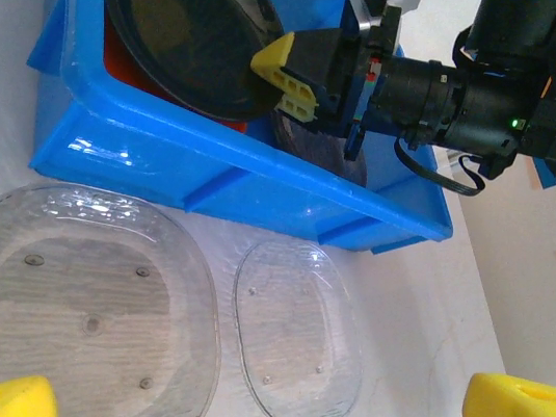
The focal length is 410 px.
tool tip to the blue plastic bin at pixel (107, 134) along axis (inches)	4.7
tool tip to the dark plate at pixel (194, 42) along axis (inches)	10.0
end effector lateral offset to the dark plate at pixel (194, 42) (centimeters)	left: 4.4
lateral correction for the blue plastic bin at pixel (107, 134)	left
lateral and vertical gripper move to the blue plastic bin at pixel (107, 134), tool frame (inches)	left: 2.7, then up: 1.4
